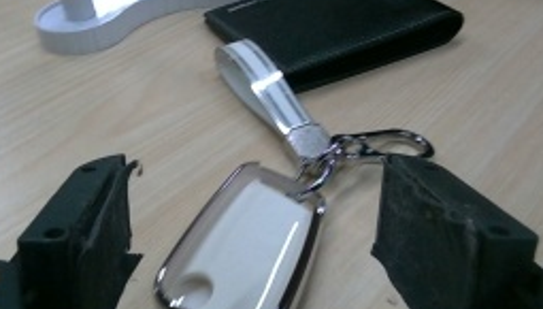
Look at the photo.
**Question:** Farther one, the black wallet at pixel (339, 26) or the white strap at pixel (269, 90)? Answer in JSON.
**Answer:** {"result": "black wallet"}

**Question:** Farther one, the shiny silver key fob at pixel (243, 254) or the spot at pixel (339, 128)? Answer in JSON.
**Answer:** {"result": "spot at pixel (339, 128)"}

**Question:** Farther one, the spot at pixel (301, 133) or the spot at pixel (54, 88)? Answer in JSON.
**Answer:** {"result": "spot at pixel (54, 88)"}

